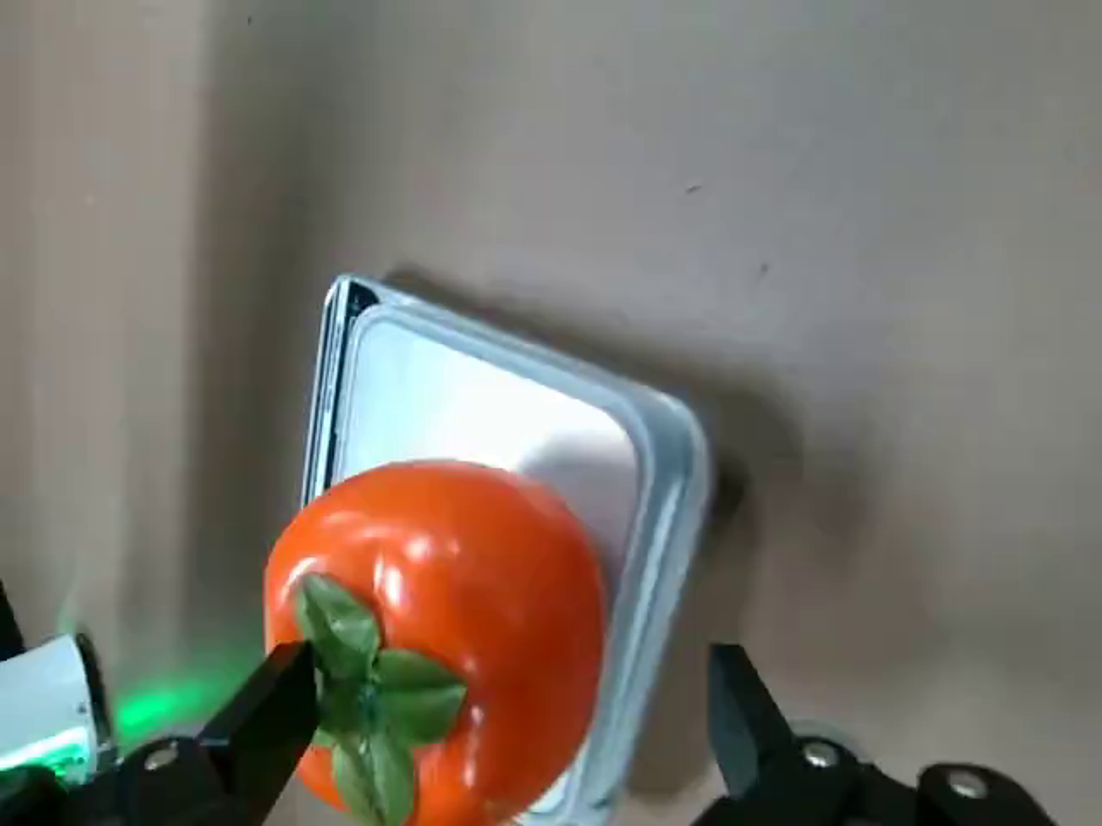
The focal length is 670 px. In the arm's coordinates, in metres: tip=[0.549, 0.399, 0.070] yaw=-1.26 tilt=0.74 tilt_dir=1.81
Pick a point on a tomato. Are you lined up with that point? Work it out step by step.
Tomato: at (458, 603)
Going straight down, the gripper lands at: (516, 649)
Gap right in the picture: about 0.003 m
Gap up in the picture: about 0.017 m
Picture right, in the arm's axes = (cos(yaw), sin(yaw)) = (cos(-1.26), sin(-1.26)) = (0.306, -0.952)
Picture up, in the arm's axes = (-sin(yaw), cos(yaw)) = (0.952, 0.306)
Move = gap right * picture right + gap up * picture up = 0.003 * (0.306, -0.952) + 0.017 * (0.952, 0.306) = (0.017, 0.002) m
New position = tip + move = (0.549, 0.399) + (0.017, 0.002) = (0.566, 0.401) m
Distance to move = sqrt(0.017^2 + 0.002^2) = 0.017 m
Lined up (within 0.02 m)? 0.017 < 0.02, so yes
